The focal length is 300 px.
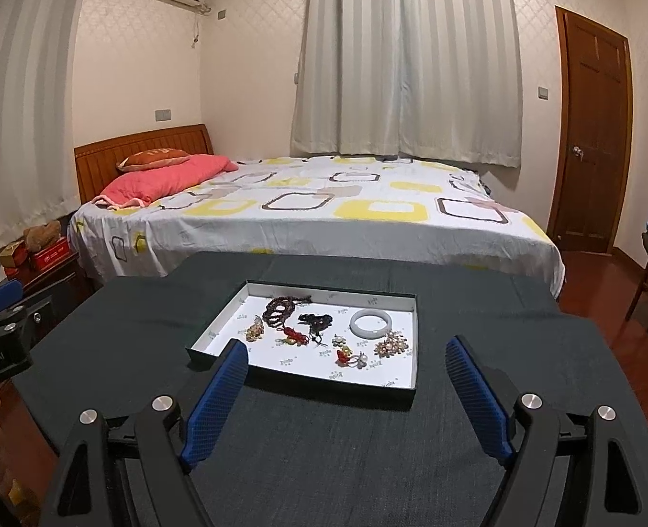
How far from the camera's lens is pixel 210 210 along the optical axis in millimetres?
946

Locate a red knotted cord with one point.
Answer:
[294,336]

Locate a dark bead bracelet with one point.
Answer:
(277, 312)

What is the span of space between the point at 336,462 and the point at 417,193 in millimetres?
930

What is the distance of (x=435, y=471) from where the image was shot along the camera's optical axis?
0.24 metres

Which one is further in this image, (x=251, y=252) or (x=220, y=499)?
(x=251, y=252)

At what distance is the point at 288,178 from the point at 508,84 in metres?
1.63

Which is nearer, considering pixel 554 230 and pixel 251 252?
pixel 251 252

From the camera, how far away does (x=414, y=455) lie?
0.855ft

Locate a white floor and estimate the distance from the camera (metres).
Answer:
(221, 323), 0.483 metres

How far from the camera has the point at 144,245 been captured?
956 mm

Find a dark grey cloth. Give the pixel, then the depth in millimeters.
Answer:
(343, 471), 253 millimeters

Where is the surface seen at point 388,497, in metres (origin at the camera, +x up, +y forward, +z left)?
(-0.233, 0.219, -0.059)

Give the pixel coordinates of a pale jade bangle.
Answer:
(372, 324)

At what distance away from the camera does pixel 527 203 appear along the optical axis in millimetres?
1799

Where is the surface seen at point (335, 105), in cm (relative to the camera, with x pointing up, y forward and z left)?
(111.3, 186.3, -6.6)

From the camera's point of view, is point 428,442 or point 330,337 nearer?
point 428,442

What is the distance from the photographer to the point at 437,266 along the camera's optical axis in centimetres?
67.6

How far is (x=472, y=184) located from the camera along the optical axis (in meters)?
1.41

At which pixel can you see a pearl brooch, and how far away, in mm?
(392, 345), 416 mm

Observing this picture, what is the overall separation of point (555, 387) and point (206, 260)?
0.85 meters

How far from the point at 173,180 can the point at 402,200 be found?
1.17 m

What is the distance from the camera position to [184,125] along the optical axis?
6.614ft
